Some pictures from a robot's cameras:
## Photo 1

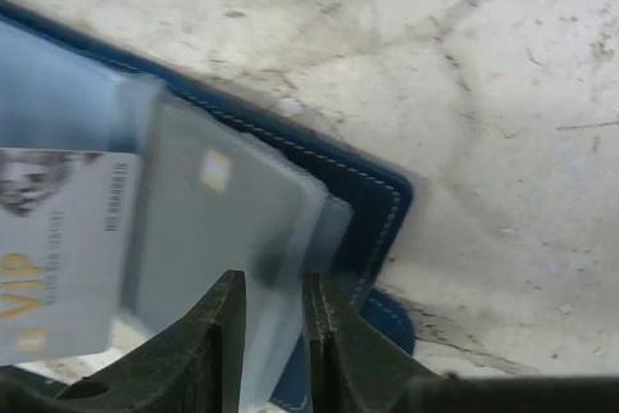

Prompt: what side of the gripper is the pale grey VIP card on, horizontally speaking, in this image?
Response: left

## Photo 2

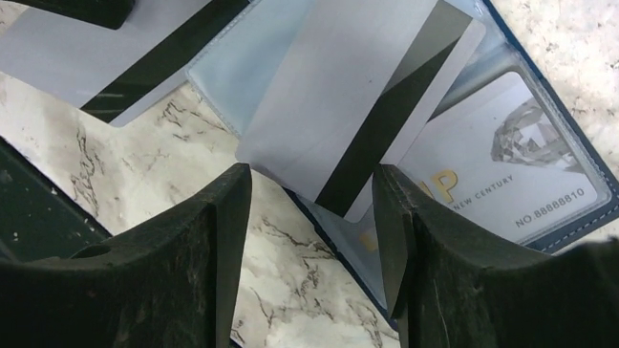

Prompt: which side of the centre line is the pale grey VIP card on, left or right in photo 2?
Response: left

